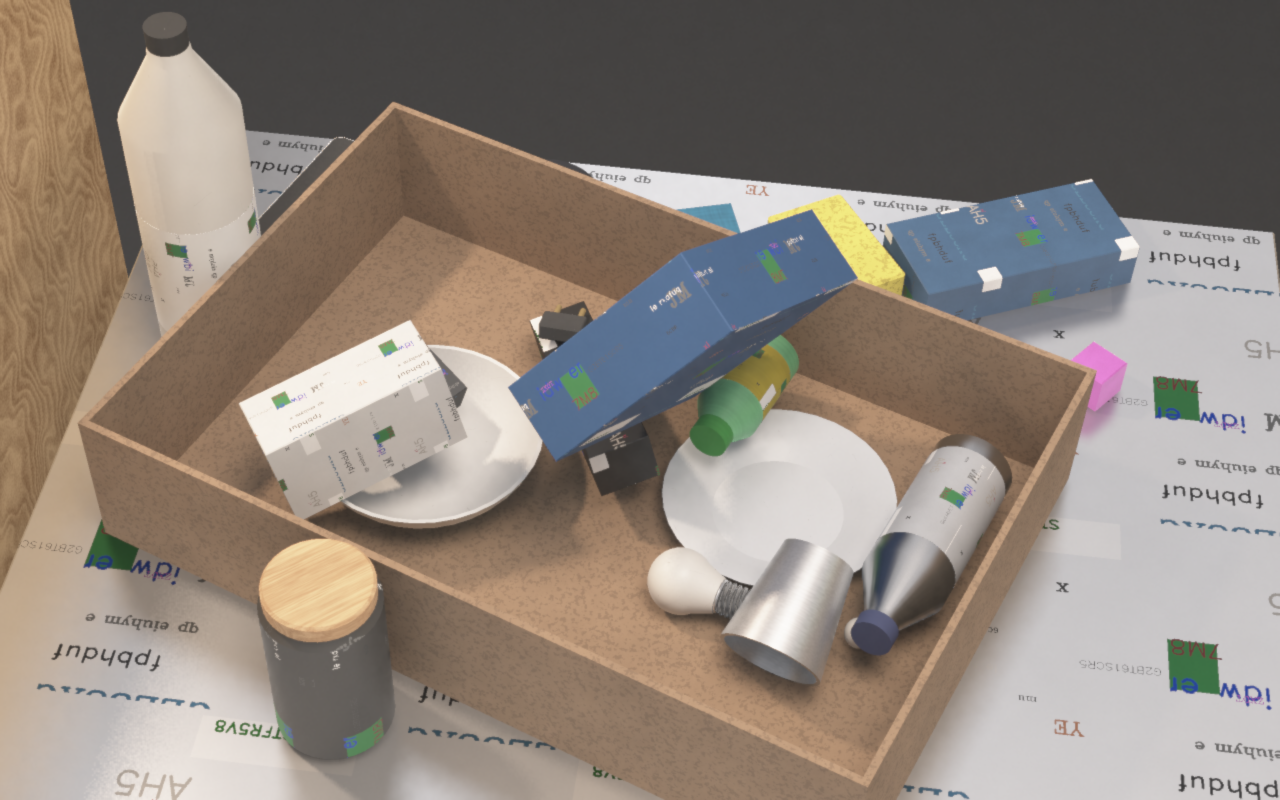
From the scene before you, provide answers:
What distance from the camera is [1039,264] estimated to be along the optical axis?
172.3cm

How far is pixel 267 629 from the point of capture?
4.443 feet

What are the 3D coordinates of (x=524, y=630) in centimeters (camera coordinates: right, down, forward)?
(-7.4, 14.8, 137.0)

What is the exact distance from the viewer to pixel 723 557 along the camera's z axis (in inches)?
60.84

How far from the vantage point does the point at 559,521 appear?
1.581 metres

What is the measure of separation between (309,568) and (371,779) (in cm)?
16.4

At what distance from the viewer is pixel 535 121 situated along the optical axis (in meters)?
3.166

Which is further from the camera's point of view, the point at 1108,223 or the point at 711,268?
the point at 1108,223

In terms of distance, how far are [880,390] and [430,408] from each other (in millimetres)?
366

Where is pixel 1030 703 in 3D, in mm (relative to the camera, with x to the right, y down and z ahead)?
(271, 211, 1484)

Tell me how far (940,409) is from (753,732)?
405mm

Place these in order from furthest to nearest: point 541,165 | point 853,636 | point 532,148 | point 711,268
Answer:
point 532,148, point 541,165, point 853,636, point 711,268

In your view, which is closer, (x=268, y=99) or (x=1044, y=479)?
(x=1044, y=479)

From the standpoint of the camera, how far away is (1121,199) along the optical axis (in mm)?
3079

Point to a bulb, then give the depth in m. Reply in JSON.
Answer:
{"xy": [692, 585], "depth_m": 1.493}

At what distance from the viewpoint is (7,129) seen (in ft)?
5.580

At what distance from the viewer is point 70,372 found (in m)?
1.912

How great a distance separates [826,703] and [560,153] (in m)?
1.755
